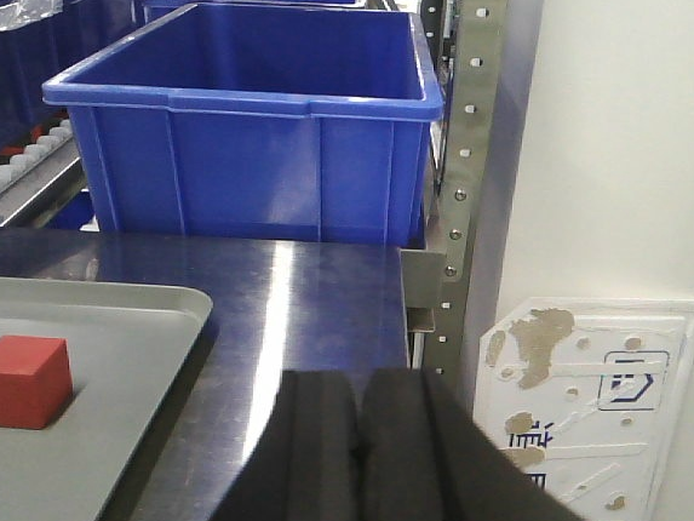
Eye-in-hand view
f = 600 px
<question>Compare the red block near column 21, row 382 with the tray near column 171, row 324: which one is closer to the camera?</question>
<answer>It looks like the red block is nearer.</answer>
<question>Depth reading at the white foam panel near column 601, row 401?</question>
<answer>I'd say 827 mm.</answer>
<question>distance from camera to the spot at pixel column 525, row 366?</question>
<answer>808 mm, roughly.</answer>
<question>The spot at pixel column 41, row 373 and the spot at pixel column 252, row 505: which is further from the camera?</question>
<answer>Farther: the spot at pixel column 41, row 373</answer>
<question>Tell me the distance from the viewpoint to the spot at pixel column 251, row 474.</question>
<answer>The camera is 86 mm from the spot at pixel column 251, row 474.</answer>
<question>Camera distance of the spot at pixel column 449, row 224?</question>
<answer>The camera is 683 mm from the spot at pixel column 449, row 224.</answer>
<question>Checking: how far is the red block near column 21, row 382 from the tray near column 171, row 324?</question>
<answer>It comes to 121 mm.</answer>
